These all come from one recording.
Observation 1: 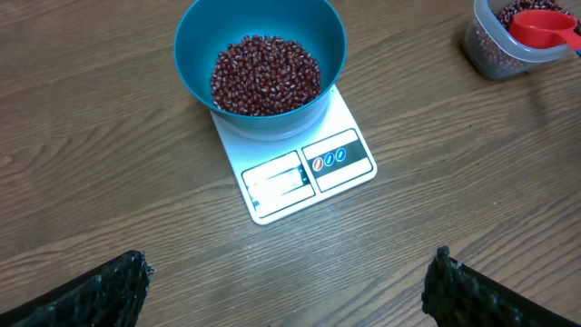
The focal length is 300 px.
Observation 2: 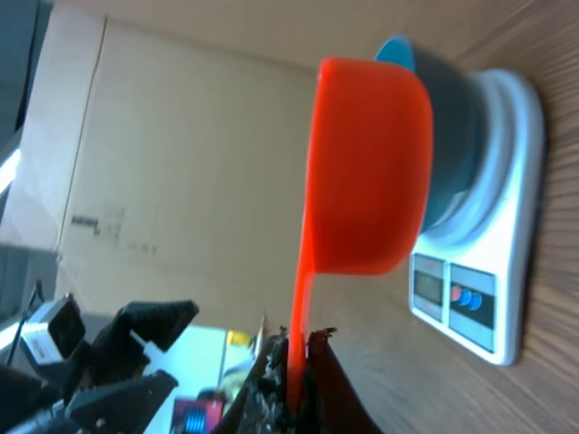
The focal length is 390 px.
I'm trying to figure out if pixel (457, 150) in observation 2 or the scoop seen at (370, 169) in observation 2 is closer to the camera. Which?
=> The scoop seen at (370, 169) in observation 2.
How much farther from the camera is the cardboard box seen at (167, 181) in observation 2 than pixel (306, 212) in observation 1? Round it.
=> 77 centimeters.
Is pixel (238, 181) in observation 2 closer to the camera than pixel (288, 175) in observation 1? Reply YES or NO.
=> NO.
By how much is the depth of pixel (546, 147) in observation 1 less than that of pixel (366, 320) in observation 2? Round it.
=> 21 centimeters.
